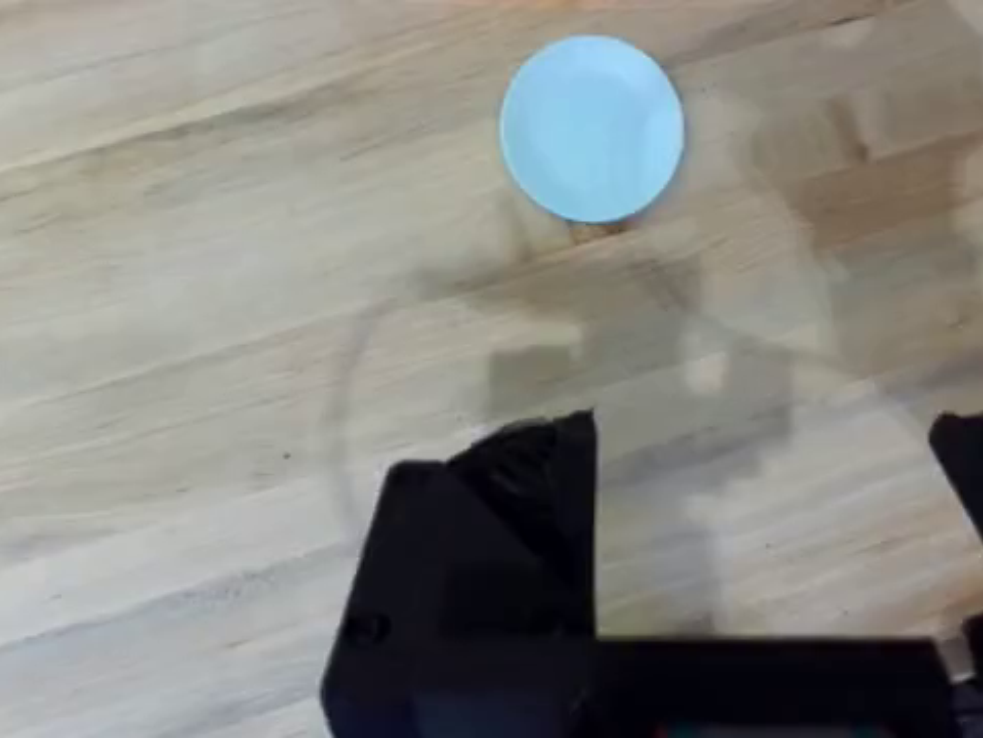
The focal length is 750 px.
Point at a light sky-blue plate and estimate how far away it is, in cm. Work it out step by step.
Pixel: (590, 103)
Edge pixels: (500, 129), (682, 129)
Apparent size = 682 - 500 = 182 px
Real size ≈ 11.4 cm
Depth = focal length × real size / apparent size = 750 × 11.4 / 182 = 47.0 cm
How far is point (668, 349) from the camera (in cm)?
48.5
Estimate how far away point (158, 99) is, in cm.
45.3
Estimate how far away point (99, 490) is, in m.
0.464
